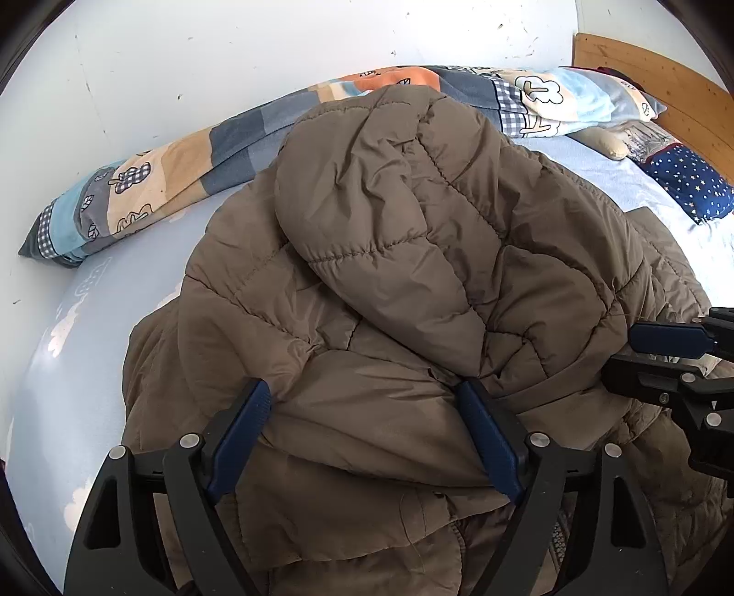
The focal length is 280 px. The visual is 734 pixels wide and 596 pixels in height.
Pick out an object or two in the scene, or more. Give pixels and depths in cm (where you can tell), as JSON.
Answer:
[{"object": "light blue bed sheet", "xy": [92, 330]}, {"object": "rolled patchwork quilt", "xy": [184, 170], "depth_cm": 42.1}, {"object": "wooden headboard", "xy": [642, 78]}, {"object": "brown quilted jacket", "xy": [390, 275], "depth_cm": 9.4}, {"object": "navy star-print pillow", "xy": [688, 184]}]

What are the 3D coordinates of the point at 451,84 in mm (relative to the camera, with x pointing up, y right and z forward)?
(432, 173, 404)

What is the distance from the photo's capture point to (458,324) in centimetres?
10.0

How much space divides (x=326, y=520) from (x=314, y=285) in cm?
9.2

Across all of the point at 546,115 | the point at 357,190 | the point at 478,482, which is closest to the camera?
the point at 478,482

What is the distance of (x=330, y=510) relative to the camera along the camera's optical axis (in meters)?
0.077

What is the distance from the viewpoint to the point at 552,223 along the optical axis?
0.106 meters

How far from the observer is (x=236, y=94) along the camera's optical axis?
2.138ft

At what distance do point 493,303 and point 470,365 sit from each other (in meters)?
0.030

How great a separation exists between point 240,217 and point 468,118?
121mm

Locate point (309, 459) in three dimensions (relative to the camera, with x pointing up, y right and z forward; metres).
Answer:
(-0.055, -0.019, 0.089)

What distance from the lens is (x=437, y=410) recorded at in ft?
0.301

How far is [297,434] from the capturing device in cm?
9.4

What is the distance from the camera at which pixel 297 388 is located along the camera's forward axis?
0.104m

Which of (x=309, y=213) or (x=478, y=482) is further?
(x=309, y=213)

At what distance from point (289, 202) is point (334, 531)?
12.0 cm

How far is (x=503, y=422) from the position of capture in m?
0.074

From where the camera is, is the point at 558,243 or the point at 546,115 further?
the point at 546,115
